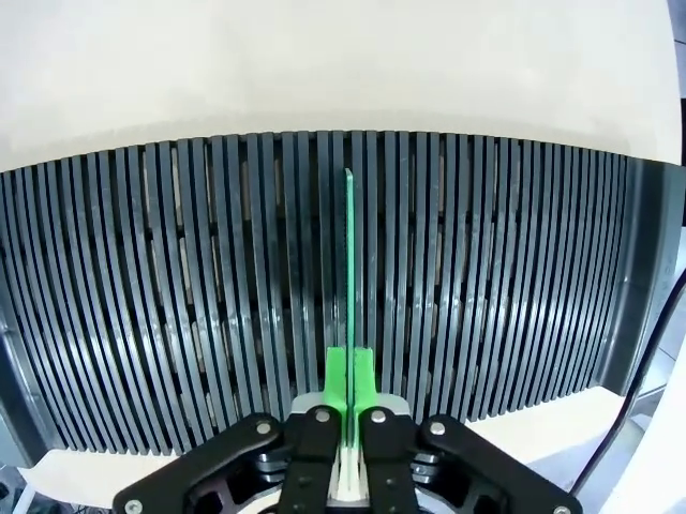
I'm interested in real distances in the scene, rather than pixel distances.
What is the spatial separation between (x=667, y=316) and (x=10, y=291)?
1.425ft

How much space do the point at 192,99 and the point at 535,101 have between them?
0.197 metres

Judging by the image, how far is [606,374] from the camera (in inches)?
9.63

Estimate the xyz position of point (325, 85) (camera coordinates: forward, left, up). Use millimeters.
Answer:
(180, 8, 93)

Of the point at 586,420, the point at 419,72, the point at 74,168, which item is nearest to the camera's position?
the point at 74,168

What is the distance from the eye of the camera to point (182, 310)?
0.179m

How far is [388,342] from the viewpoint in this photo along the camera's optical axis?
203 millimetres

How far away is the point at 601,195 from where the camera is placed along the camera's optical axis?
202 mm

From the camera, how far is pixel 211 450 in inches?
3.44

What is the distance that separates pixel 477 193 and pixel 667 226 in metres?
0.152

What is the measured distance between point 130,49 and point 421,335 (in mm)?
223

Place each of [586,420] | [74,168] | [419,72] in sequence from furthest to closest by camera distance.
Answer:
1. [586,420]
2. [419,72]
3. [74,168]

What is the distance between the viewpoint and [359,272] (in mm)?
189

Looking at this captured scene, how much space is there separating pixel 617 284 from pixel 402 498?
0.241m

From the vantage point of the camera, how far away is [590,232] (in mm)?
208

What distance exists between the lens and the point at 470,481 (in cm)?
8.3

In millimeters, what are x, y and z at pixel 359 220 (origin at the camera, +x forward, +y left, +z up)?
(182, -8, 22)

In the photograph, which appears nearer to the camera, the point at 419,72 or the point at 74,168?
the point at 74,168

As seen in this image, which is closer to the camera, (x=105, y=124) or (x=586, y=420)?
(x=105, y=124)

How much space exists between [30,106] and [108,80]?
2.14 inches

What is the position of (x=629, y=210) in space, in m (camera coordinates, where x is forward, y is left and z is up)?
(0.210, -0.199, 0.039)

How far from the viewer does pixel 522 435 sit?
0.908ft
